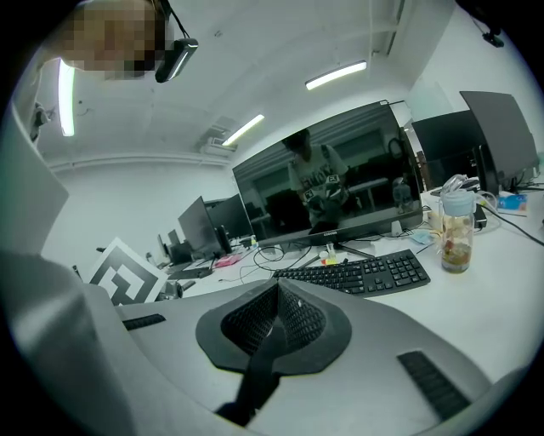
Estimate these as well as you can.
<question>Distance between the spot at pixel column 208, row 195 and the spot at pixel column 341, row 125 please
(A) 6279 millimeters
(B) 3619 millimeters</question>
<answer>B</answer>
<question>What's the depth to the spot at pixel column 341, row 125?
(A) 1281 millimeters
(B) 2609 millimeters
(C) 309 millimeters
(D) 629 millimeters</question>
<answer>C</answer>
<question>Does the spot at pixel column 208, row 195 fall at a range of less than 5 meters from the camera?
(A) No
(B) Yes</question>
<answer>B</answer>
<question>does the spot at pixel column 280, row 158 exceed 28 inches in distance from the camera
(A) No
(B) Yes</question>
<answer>A</answer>
